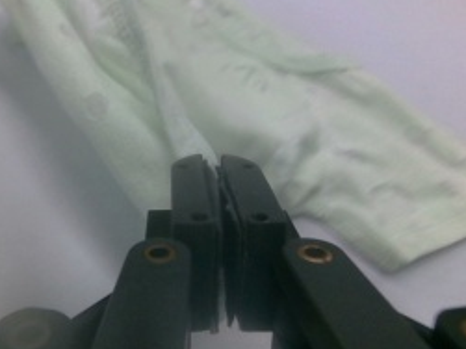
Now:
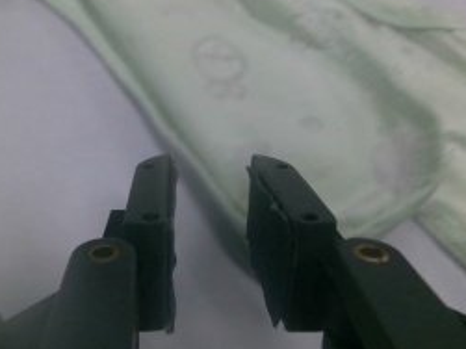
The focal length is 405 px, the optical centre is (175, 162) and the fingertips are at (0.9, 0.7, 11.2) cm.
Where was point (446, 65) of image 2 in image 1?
[344, 99]
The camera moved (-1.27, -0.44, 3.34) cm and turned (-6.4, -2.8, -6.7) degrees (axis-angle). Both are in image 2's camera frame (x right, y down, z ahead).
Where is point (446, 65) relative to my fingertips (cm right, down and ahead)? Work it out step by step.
In image 1: (344, 99)
Lens distortion: small
With the camera's turn undone = (344, 99) rotated by (6.4, 2.8, 6.7) degrees = (381, 72)
Parallax in x = 381 - 446 = -65 px
Pixels from centre = 381 - 175 = 206 px
Depth = (focal length × move right - pixels from centre × move ahead) / parallax = (405 × (-1.27) - 206 × 3.34) / (-65) = (-514.35 - 688.04) / (-65) = -1202.39 / (-65) = 18.5 cm
Right of the camera = (x - centre x) × depth / focal length = (446 - 175) × 18.5 / 405 = 12.4 cm
Down from the camera = (y - centre y) × depth / focal length = (65 - 162) × 18.5 / 405 = -4.4 cm
Offset = (right, down, depth) - fingertips = (12.4, -4.4, 18.5) - (0.9, 0.7, 11.2) = (11.5, -5.1, 7.3) cm
Is that point where the fingertips would close? no
